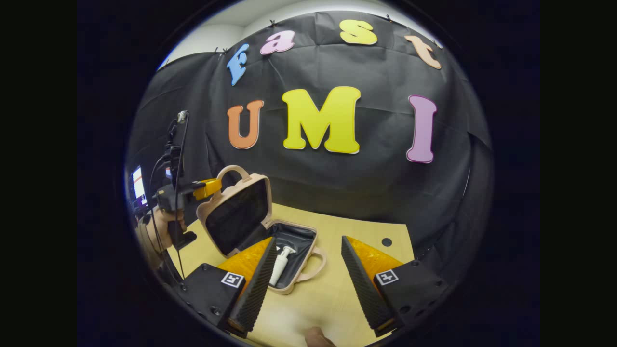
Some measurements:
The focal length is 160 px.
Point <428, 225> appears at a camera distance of 649 mm.
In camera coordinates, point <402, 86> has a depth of 450 mm.
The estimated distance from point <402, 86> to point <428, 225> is 799 mm.
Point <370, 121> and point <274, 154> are 513 mm apart.
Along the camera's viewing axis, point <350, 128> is 614 mm out.
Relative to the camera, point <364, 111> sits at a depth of 566 mm.
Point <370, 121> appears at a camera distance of 574 mm.
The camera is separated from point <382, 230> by 666 mm.
